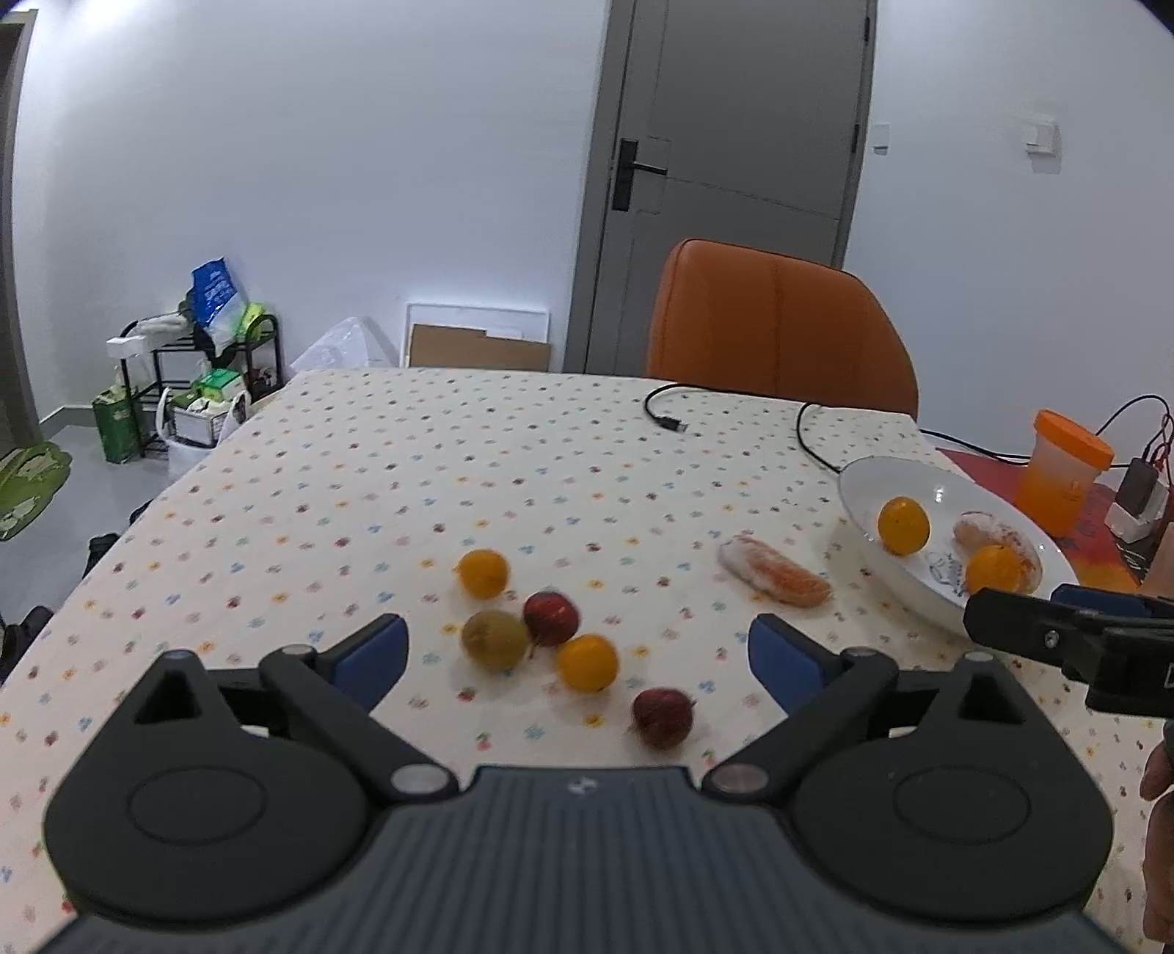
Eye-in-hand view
Input: Not the length, the width: how wide is the small orange located at (588, 660) in millimetres?
Output: 25
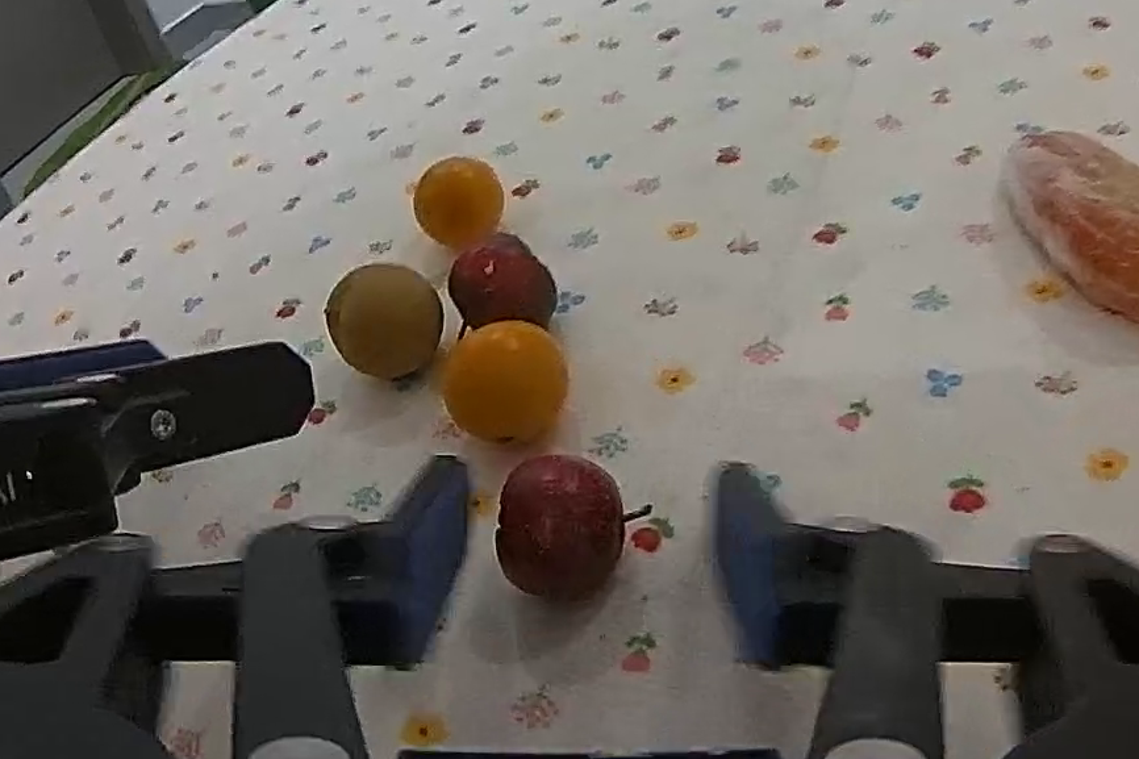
Input: Not the length, the width: how wide is the yellow-green fruit located at (382, 311) in millimetres?
Output: 27
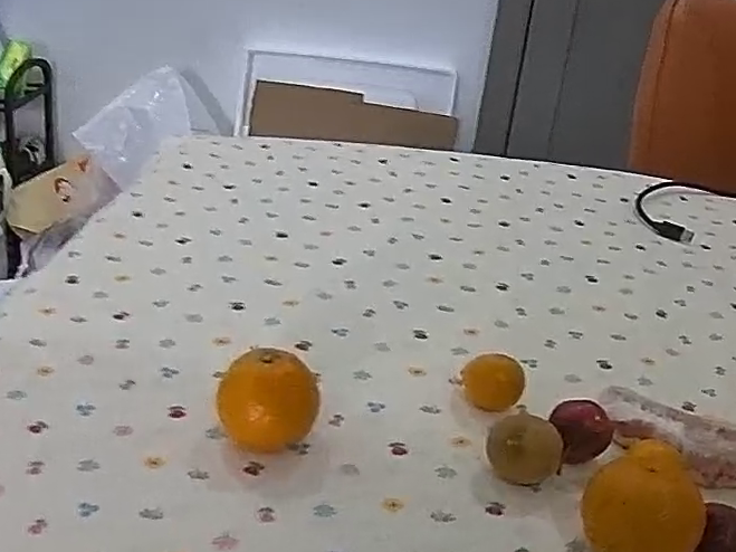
Input: Not the length, the width: how wide is the orange located at (268, 397) in millimetres?
Output: 38
